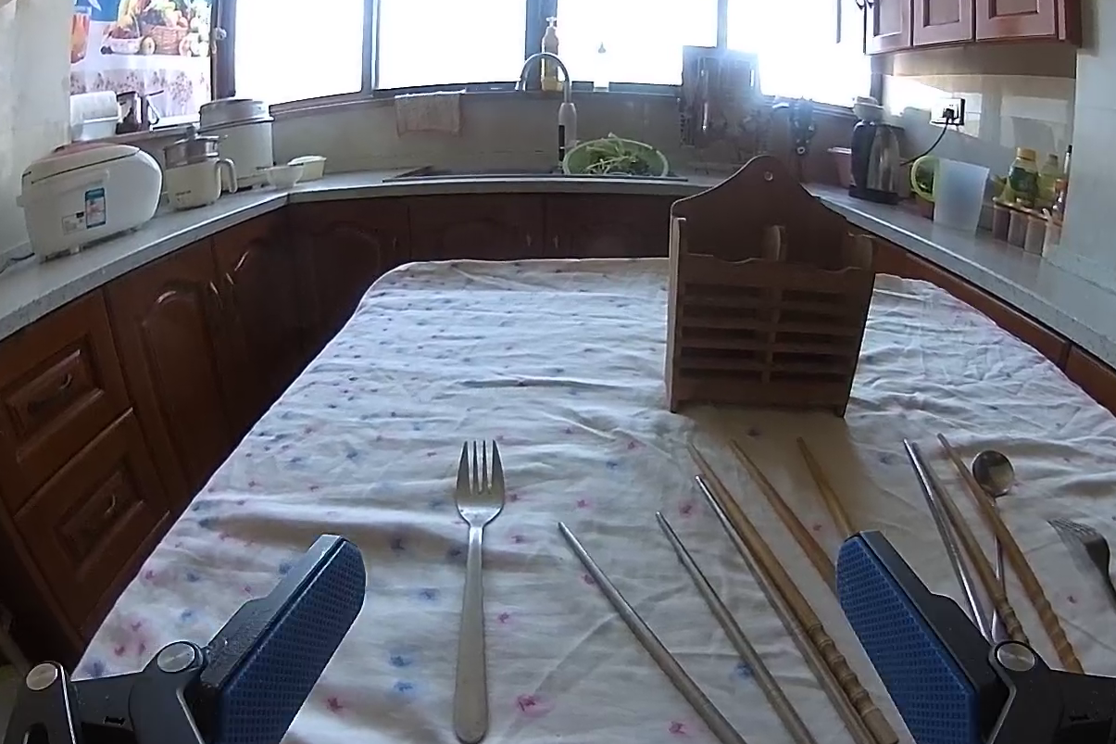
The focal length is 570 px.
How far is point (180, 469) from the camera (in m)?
0.92
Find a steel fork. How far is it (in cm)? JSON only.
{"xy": [472, 580], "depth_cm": 25.1}
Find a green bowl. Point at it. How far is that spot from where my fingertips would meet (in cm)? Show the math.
Where the fingertips would meet: at (594, 520), depth: about 13.1 cm
Green bowl: at (616, 158), depth: about 157.9 cm
Ahead = object depth - fingertip depth = 157.9 - 13.1 = 144.8 cm
Right of the fingertips: about 5.9 cm
Down from the fingertips: about -65.0 cm
Distance = sqrt(ahead^2 + right^2 + down^2) = sqrt(144.8^2 + 5.9^2 + (-65.0)^2) = 158.8 cm
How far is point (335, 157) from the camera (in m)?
1.79
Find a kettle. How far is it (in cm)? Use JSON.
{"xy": [880, 163], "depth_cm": 136.3}
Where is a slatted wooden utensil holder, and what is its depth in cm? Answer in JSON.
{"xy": [769, 330], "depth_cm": 38.7}
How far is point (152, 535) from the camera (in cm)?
81.1
